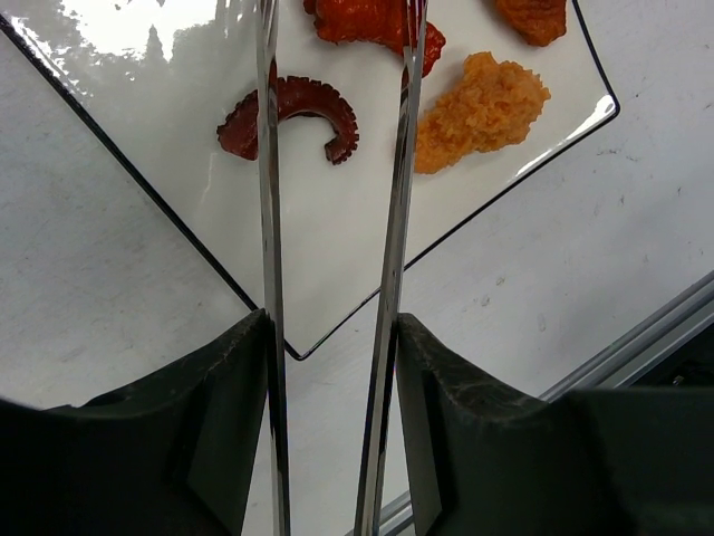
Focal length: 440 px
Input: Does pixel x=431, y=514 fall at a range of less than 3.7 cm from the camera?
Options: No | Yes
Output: No
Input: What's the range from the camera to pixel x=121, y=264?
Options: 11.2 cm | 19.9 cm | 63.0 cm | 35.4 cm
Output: 19.9 cm
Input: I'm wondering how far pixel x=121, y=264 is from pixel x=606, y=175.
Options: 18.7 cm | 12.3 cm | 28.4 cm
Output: 28.4 cm
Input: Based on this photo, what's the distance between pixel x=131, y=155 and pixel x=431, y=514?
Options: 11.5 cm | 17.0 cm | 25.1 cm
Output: 17.0 cm
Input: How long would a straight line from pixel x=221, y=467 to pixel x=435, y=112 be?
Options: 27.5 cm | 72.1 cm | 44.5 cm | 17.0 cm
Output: 17.0 cm
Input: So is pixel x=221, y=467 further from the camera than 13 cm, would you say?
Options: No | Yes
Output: No
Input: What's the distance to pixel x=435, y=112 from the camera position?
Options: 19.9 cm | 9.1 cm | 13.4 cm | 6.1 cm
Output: 19.9 cm
